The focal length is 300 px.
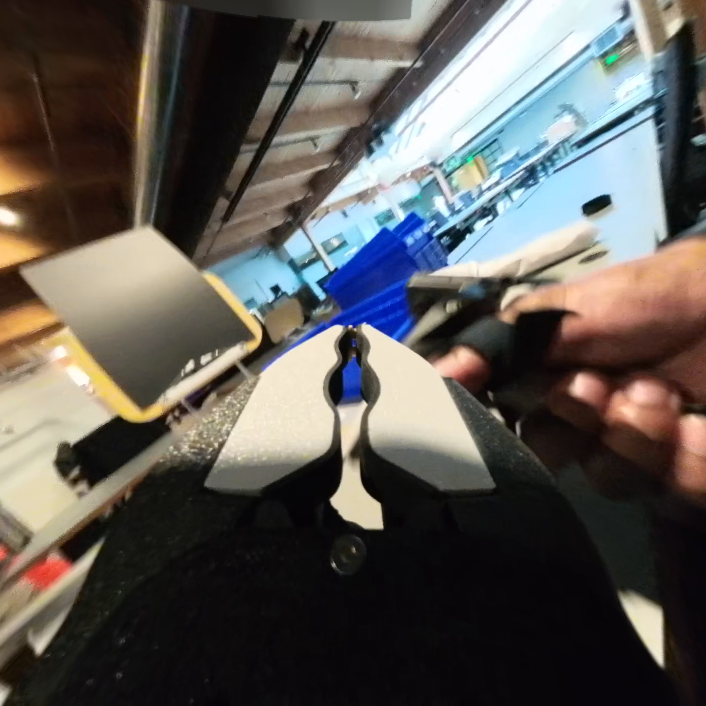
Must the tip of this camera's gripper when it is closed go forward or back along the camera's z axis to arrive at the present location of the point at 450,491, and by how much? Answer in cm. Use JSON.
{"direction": "back", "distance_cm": 8.0}

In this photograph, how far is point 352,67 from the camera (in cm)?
422.1

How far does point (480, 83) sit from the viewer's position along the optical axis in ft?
15.782

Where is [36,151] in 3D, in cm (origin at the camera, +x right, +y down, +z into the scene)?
(-292.3, -186.1, 273.3)

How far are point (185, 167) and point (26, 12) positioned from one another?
63.36 inches

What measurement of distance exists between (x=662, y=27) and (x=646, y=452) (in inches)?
237.09

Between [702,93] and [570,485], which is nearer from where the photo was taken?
[570,485]

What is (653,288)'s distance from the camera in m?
0.114

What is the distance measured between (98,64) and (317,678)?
11.065 ft

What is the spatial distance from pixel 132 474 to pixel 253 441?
6.429 feet

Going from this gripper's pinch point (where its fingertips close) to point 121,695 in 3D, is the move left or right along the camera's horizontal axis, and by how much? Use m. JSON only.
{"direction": "left", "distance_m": 0.028}

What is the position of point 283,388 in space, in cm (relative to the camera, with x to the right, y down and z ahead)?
(-2.1, 1.1, 9.0)

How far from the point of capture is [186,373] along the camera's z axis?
2.143 feet

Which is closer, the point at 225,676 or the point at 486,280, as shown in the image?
the point at 225,676

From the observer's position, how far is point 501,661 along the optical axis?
0.039 meters

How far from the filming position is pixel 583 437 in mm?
126

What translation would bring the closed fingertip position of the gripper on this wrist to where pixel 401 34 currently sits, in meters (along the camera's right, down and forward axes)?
(0.707, -4.614, 4.151)

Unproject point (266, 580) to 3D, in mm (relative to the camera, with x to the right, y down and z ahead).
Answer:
(-13, 35, 46)

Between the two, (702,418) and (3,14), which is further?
(3,14)

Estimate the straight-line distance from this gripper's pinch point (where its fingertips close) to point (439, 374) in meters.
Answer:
0.058

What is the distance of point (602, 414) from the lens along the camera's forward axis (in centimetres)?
11.8

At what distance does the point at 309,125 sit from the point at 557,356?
5874 mm

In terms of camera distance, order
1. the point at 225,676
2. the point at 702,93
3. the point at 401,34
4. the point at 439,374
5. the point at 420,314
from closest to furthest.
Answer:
the point at 225,676
the point at 439,374
the point at 420,314
the point at 702,93
the point at 401,34

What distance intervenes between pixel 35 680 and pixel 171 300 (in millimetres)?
780

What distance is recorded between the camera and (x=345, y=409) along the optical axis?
45.5 centimetres

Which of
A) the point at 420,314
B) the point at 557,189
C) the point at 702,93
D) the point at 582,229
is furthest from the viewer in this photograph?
the point at 557,189

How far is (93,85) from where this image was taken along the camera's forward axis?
8.359 feet
